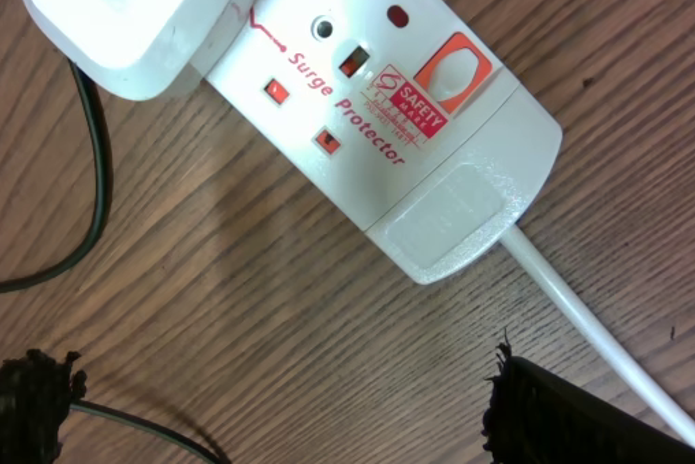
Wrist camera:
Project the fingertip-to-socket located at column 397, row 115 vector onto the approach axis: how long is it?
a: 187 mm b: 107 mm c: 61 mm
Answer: c
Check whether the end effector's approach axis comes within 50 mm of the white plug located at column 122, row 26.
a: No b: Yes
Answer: a
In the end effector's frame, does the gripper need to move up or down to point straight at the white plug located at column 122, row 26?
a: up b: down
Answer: a
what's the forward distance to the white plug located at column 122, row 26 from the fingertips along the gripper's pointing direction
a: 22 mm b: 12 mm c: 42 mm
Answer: c
